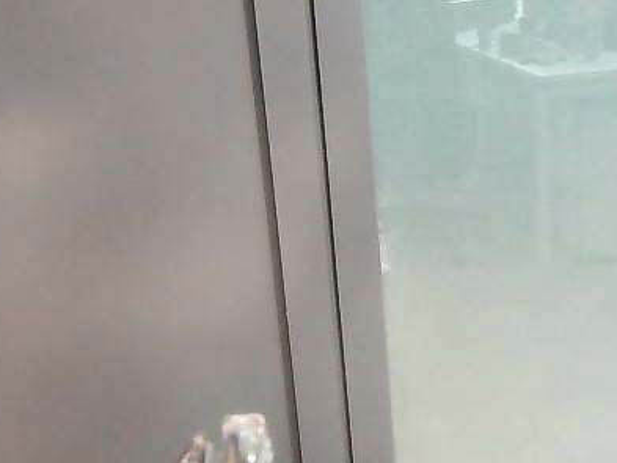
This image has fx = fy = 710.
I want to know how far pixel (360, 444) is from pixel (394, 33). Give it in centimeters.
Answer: Roughly 22.9 cm.
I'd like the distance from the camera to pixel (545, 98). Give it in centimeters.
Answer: It's about 39.7 cm away.
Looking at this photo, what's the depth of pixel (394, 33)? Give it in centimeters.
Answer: The depth is 38.7 cm.
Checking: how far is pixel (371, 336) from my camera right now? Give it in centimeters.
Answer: About 38.7 cm.
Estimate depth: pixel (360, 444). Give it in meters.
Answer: The camera is 0.411 m from pixel (360, 444).
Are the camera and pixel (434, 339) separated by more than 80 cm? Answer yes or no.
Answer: no
